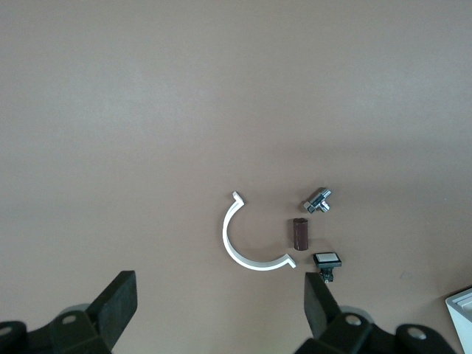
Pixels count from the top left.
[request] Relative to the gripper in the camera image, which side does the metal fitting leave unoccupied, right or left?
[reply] Left.
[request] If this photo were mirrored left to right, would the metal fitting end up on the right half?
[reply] No.
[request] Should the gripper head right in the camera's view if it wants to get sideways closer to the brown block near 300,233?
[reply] Yes.
